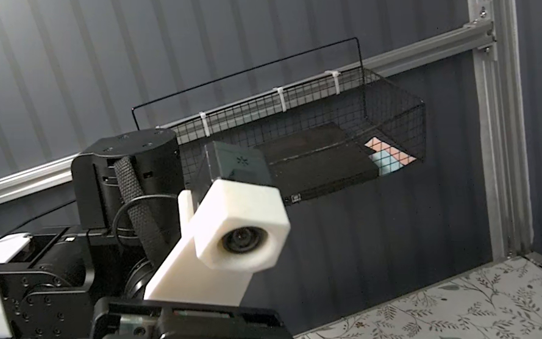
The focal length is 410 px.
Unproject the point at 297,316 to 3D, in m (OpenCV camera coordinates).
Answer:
(0.040, 0.246, 0.770)

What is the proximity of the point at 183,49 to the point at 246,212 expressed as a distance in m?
0.498

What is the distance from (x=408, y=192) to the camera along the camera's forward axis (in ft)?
2.517

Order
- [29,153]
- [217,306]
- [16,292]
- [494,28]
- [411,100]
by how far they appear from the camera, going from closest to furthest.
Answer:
[217,306] < [16,292] < [29,153] < [411,100] < [494,28]

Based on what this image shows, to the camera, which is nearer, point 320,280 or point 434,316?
point 434,316

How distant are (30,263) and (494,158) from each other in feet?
2.456

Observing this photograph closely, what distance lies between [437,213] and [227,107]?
42.5 cm

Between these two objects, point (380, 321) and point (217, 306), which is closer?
point (217, 306)

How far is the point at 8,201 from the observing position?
57.9 centimetres

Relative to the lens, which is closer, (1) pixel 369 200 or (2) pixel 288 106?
(2) pixel 288 106

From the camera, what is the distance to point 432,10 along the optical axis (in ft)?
2.297

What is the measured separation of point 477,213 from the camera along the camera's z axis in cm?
81.6

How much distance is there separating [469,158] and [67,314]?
0.714 metres

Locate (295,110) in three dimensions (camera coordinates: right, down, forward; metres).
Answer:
(0.033, -0.089, 0.670)

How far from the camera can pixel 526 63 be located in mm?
706

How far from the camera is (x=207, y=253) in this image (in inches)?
6.49

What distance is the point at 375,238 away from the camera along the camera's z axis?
773 mm

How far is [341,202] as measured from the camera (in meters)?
0.737

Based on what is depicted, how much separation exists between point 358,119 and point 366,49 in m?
0.104

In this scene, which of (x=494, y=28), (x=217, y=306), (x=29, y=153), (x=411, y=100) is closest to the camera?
(x=217, y=306)

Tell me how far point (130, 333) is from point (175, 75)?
49.4 cm

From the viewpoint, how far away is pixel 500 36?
71.1cm

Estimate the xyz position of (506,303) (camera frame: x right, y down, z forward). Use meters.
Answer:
(0.352, 0.190, 0.708)
